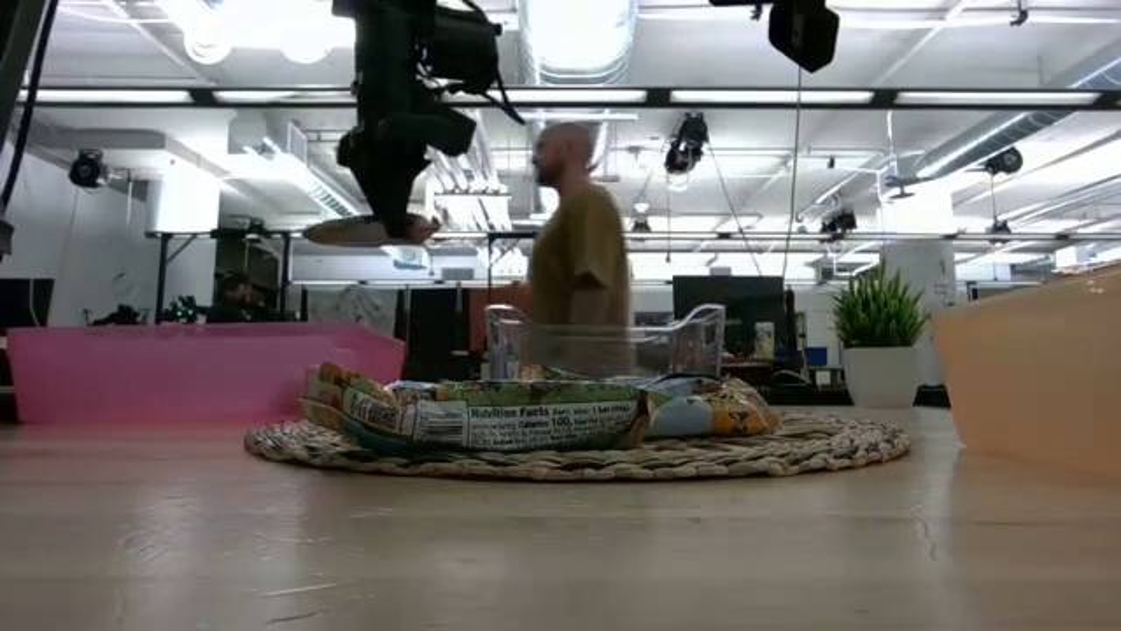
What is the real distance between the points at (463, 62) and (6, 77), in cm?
34.5
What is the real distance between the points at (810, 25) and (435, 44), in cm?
33.0
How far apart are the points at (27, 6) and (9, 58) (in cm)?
4.3
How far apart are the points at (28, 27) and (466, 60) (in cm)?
33.3
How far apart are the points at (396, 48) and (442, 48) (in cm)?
4.3
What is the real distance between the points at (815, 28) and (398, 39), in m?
0.358
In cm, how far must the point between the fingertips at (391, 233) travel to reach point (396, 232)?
1.1
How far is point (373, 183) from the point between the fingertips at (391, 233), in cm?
5.5
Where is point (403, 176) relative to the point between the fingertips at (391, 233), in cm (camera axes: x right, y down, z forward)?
1.7, -5.2, -2.0
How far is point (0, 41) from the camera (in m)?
0.399
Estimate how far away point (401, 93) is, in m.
0.526
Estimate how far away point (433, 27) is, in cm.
54.3
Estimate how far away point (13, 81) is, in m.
0.420
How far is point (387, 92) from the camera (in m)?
0.520
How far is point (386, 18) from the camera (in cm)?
51.3
